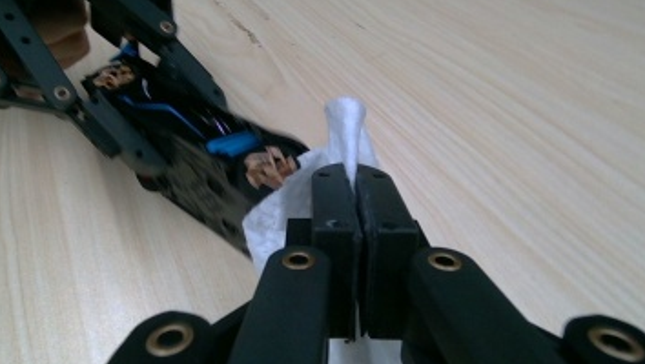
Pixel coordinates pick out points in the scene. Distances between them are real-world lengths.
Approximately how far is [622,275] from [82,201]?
0.26 meters

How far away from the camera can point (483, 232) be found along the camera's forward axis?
18.9 cm

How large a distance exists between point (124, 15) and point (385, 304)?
0.17 m

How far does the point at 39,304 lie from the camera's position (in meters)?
0.17

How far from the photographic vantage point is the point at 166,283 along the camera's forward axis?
173 mm

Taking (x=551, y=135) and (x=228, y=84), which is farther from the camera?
(x=228, y=84)

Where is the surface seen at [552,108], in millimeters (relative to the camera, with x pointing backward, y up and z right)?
(-246, 46, 141)

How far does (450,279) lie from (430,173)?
15.4 cm

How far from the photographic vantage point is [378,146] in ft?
0.74

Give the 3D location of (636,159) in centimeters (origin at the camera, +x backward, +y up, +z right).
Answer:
(-21.8, 1.2, 16.9)

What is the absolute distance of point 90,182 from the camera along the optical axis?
21.1 cm

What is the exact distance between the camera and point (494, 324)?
0.06 m

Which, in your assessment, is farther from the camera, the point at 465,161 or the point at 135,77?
the point at 465,161

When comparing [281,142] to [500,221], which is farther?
[500,221]

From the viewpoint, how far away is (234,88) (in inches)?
10.44

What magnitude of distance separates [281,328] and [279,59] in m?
0.26

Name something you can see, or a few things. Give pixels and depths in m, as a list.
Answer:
- car [195, 144]: 0.137 m

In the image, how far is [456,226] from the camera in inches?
7.53
